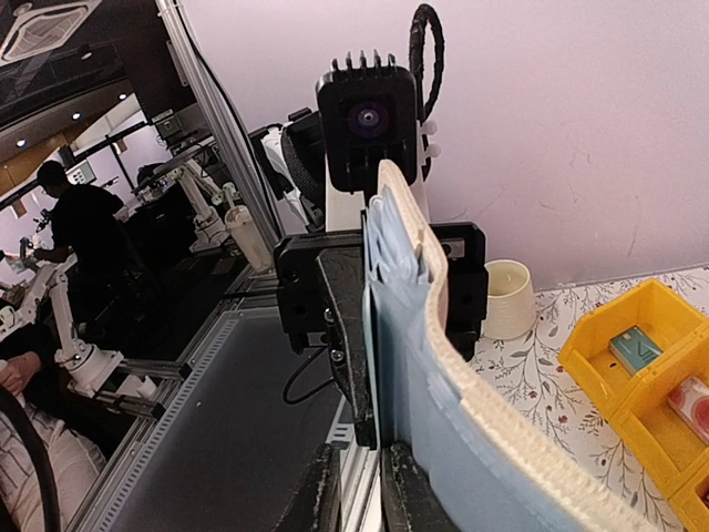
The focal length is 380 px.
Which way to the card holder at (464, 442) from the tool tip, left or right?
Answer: right
